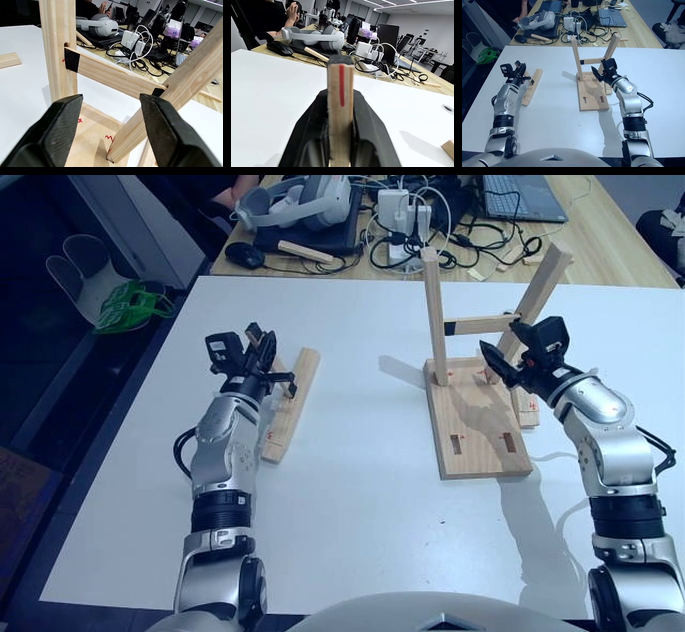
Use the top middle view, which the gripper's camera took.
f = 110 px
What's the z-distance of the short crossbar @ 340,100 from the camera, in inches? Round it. 2 inches
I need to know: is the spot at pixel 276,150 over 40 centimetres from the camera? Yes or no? no
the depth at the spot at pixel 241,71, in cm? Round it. 28 centimetres
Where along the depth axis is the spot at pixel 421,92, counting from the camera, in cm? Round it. 50 centimetres
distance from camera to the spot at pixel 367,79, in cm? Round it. 46 centimetres
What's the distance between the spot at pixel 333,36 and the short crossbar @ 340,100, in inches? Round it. 21 inches
